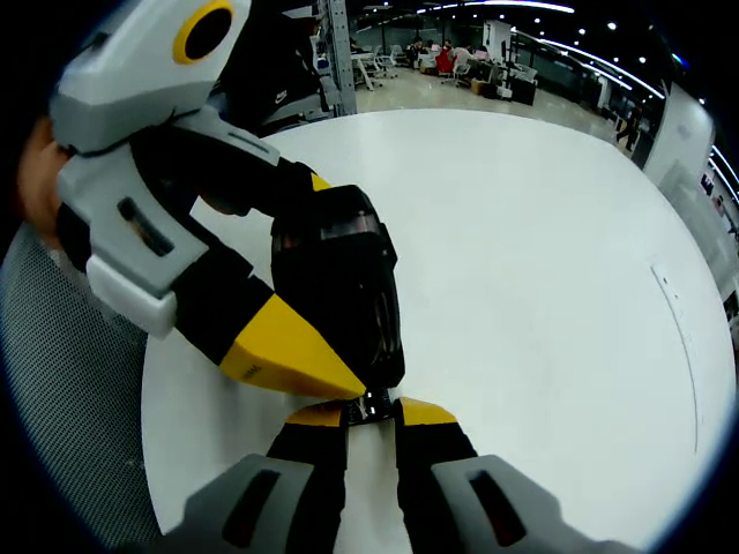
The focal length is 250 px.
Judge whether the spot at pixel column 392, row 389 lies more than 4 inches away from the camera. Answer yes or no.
yes
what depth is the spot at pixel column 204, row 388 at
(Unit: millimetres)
Around 129 millimetres.
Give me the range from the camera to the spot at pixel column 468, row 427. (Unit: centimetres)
The camera is 11.1 centimetres from the spot at pixel column 468, row 427.
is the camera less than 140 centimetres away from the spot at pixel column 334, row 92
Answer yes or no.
yes
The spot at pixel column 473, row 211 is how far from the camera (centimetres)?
Roughly 20.3 centimetres from the viewpoint.
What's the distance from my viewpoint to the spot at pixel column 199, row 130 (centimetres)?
I'd estimate 7.4 centimetres.
